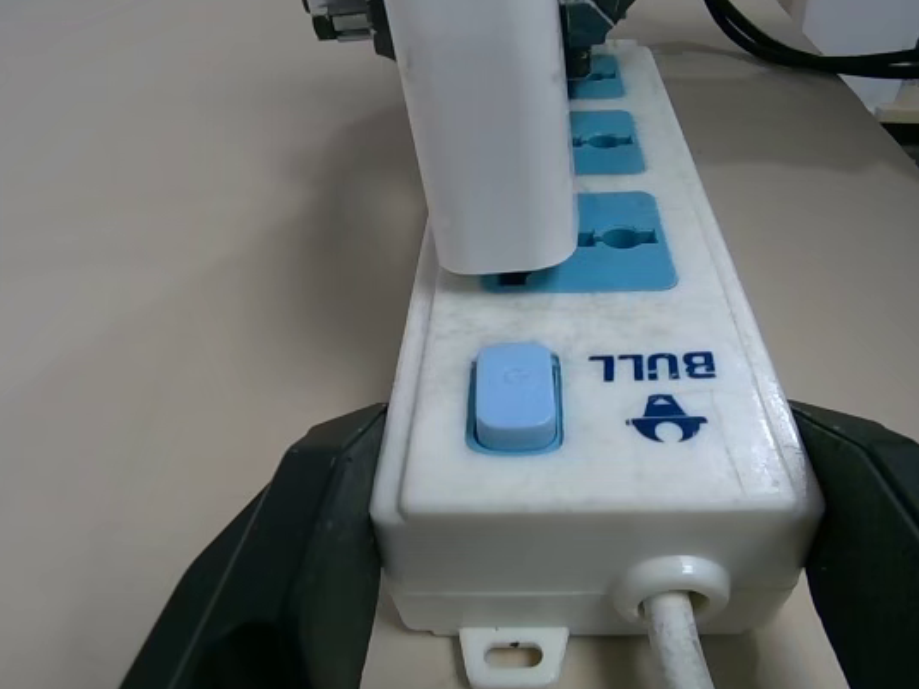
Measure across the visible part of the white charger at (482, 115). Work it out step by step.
Actual size ≈ 2.2 cm
Edge pixels: (410, 121), (567, 109)
Apparent size = √((567 - 410)² + (121 - 109)²) = 157 px
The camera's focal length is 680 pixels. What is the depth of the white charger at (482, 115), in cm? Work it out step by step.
Depth = focal length · actual size / apparent size = 680 · 2.2 / 157 = 9.5 cm
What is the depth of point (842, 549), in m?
0.078
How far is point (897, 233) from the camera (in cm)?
19.0
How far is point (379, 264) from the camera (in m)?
0.174
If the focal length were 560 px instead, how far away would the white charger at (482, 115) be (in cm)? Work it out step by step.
Depth = focal length · actual size / apparent size = 560 · 2.2 / 157 = 7.8 cm
